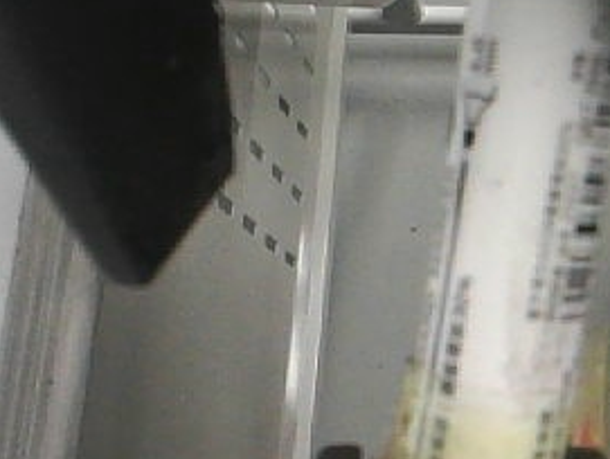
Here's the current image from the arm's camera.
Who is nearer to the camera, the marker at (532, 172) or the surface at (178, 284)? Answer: The marker at (532, 172).
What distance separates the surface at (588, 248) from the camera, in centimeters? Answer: 10.2 cm.
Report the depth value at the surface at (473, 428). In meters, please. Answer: 0.103 m.
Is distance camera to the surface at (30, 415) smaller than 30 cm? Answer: Yes.
